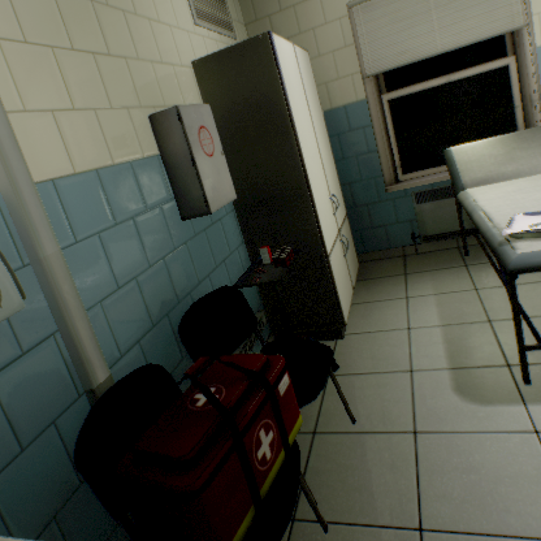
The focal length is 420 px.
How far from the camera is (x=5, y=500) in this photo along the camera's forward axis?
120 cm

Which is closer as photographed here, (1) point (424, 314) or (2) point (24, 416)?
(2) point (24, 416)

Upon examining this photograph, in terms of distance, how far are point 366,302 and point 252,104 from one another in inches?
73.6

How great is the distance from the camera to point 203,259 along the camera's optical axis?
2454 millimetres

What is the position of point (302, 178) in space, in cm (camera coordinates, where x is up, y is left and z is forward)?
(61, -20, 271)

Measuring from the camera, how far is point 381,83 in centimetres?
391

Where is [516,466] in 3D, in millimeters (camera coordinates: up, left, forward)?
(-781, -991, 1811)

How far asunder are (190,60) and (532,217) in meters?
2.26

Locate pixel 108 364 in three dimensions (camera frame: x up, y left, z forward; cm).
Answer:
(-36, 64, 163)

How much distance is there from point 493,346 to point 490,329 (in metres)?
0.20

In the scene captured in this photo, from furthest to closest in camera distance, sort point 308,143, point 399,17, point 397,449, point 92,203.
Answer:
1. point 399,17
2. point 308,143
3. point 397,449
4. point 92,203

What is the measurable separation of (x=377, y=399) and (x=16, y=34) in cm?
239

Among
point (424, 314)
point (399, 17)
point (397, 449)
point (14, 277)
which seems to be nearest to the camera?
point (14, 277)

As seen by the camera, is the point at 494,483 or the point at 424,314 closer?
the point at 494,483

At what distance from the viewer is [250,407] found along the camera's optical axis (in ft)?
4.30

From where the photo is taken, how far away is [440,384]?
7.82ft

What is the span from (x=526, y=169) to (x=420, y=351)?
5.44 ft

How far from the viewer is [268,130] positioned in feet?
8.69

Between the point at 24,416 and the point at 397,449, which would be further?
the point at 397,449

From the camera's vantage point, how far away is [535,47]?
3368 millimetres

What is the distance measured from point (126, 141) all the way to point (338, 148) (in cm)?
264

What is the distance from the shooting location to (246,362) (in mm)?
1497

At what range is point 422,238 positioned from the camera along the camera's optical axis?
13.4 feet
